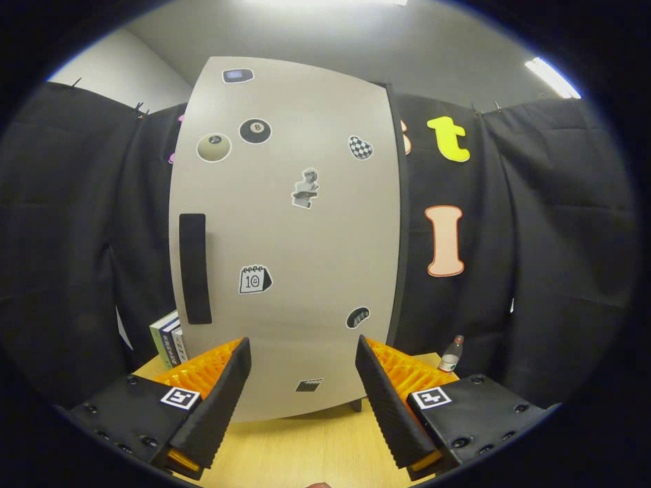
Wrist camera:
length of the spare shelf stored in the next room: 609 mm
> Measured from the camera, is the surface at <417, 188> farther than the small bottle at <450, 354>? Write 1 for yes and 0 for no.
1
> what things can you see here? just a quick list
whiteboard-like panel, stickers, black curtains, books, bottle, gripper
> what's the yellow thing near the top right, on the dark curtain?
it's a yellow cutout of the letter t.
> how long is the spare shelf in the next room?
609 mm
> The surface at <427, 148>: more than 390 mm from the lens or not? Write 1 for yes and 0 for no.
1
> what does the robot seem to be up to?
maybe opening the pale door or panel
